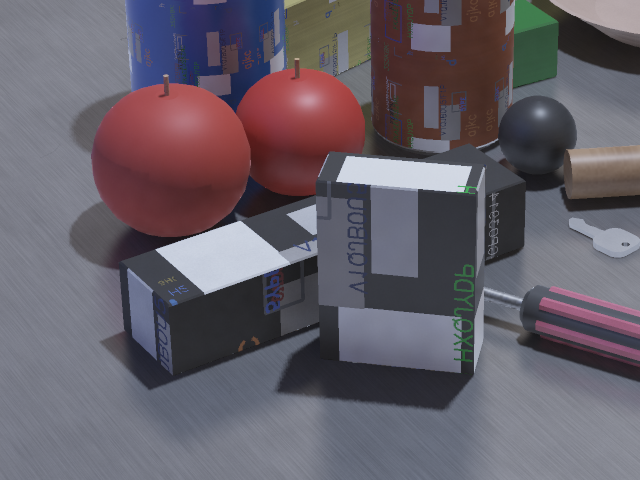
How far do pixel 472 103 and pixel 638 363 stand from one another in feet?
0.689

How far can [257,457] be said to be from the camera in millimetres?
947

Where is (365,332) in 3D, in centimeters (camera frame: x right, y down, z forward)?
(2.0, 4.1, 99.6)

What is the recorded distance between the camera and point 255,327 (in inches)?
39.90

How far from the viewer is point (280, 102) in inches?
43.34

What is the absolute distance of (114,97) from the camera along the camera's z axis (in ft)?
4.043

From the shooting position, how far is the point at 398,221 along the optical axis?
96.3 cm

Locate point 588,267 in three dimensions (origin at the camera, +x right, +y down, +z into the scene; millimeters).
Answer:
(127, 13, 1070)

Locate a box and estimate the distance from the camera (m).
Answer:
[401,261], 0.973 m

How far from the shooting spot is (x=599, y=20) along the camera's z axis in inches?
50.76

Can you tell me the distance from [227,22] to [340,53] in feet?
0.405

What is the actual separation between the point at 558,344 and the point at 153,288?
184 millimetres

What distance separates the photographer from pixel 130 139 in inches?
41.87

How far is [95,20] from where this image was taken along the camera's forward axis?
4.320 ft

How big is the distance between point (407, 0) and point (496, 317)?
0.182 m

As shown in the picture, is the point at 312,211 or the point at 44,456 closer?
the point at 44,456

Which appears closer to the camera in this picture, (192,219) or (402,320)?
(402,320)

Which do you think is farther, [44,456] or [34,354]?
[34,354]
